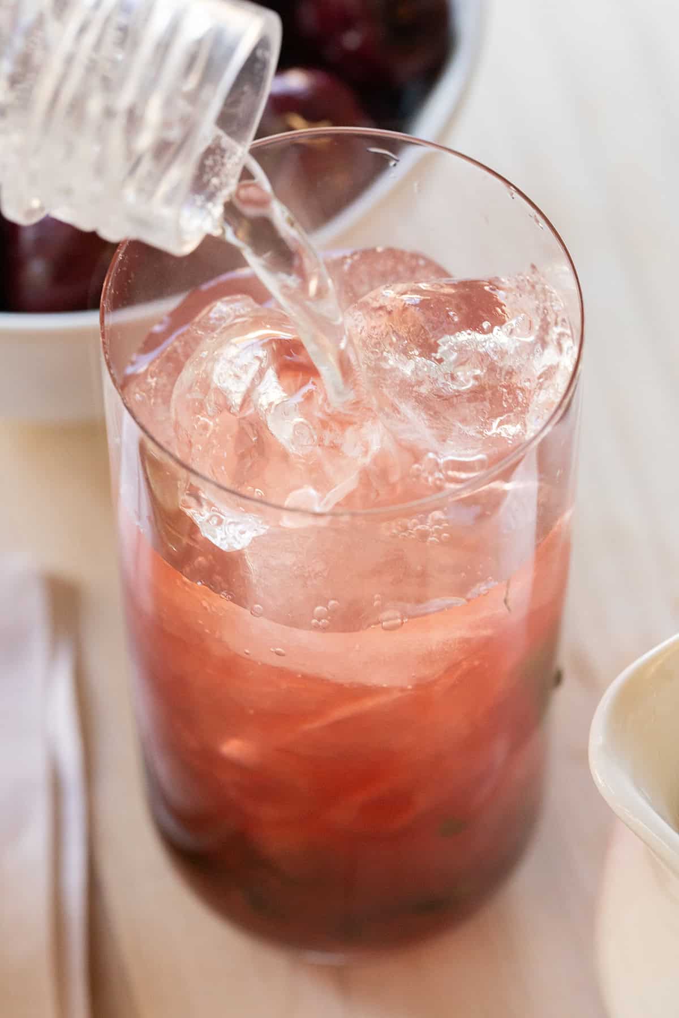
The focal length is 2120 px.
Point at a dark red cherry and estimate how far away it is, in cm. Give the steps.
Position in the image: (310, 103)
Opposite edges: (267, 102), (359, 103)
Size in pixels = √((359 - 267)² + (103 - 102)²) = 92 px
Actual size ≈ 2.0 cm
Depth = focal length × actual size / size in pixels = 2120 × 2.0 / 92 = 46.1 cm
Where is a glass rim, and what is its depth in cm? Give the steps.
Position in the image: (441, 494)
Opposite edges: (151, 441), (575, 270)
Size in pixels = √((575 - 151)² + (441 - 270)²) = 457 px
Actual size ≈ 6.9 cm
Depth = focal length × actual size / size in pixels = 2120 × 6.9 / 457 = 32.0 cm
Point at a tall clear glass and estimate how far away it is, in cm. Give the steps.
Position in the image: (346, 618)
Opposite edges: (334, 948), (364, 136)
Size in pixels = √((364 - 334)² + (948 - 136)²) = 813 px
Actual size ≈ 13.8 cm
Depth = focal length × actual size / size in pixels = 2120 × 13.8 / 813 = 36.0 cm
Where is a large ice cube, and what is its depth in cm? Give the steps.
Position in the image: (267, 413)
Opposite edges: (196, 322), (346, 497)
Size in pixels = √((346 - 196)² + (497 - 322)²) = 230 px
Actual size ≈ 3.8 cm
Depth = focal length × actual size / size in pixels = 2120 × 3.8 / 230 = 35.0 cm
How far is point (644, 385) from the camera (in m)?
0.48
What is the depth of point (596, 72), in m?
0.53
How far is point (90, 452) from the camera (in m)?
0.48
